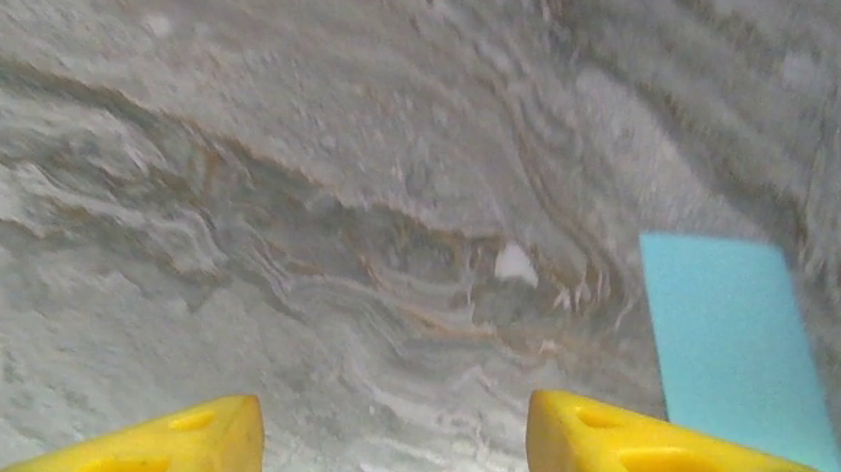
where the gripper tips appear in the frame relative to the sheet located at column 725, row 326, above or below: below
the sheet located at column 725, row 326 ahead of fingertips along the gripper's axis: 161 mm
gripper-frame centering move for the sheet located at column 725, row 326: 167 mm right and 101 mm down
